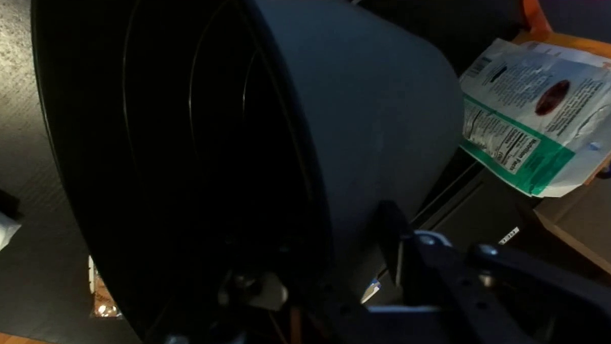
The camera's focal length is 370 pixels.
Question: depth from camera for the spot at pixel 555,93
Answer: Around 42.0 cm

Question: depth from camera for the spot at pixel 18,152
Answer: Around 33.9 cm

Question: depth from camera for the spot at pixel 524,79
Answer: Around 45.5 cm

Question: depth from camera for the spot at pixel 86,284
Answer: Around 45.3 cm

Question: depth from camera for the spot at pixel 56,250
Answer: Around 41.0 cm

Question: depth from camera for the spot at pixel 28,307
Answer: Around 43.6 cm

Question: Let me know the depth of the spot at pixel 395,7.
Answer: Around 42.2 cm

